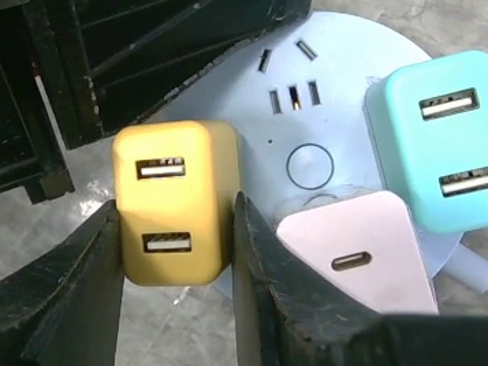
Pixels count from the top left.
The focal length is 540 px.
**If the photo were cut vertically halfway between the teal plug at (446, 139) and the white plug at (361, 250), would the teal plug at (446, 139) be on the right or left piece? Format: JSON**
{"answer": "right"}

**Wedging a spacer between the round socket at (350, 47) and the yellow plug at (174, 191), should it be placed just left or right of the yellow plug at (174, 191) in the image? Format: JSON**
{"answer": "right"}

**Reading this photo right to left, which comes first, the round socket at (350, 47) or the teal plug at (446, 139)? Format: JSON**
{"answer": "the teal plug"}

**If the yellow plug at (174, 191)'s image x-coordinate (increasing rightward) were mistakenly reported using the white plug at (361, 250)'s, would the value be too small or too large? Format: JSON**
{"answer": "too large"}

